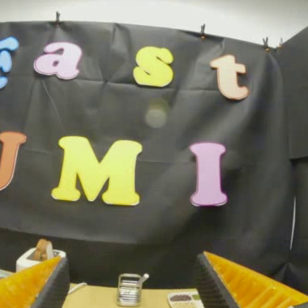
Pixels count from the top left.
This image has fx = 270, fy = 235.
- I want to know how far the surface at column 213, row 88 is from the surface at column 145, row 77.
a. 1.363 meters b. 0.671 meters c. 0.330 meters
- c
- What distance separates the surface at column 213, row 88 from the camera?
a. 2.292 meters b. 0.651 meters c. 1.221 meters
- c
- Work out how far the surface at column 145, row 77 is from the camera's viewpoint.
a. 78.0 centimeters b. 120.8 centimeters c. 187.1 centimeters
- b
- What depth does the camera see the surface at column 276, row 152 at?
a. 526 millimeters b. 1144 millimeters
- b
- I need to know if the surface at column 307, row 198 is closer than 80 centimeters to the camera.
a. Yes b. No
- b
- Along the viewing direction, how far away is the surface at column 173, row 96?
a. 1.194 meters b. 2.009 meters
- a
